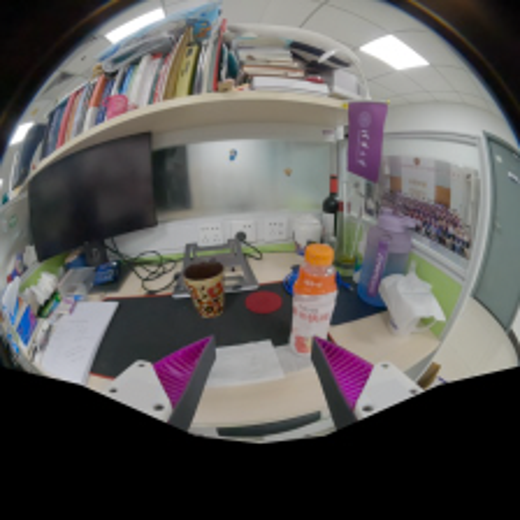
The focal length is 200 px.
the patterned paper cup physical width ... 7.1 cm
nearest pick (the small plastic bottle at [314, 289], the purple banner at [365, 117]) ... the small plastic bottle
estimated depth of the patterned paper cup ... 45.4 cm
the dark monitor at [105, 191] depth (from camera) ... 47.0 cm
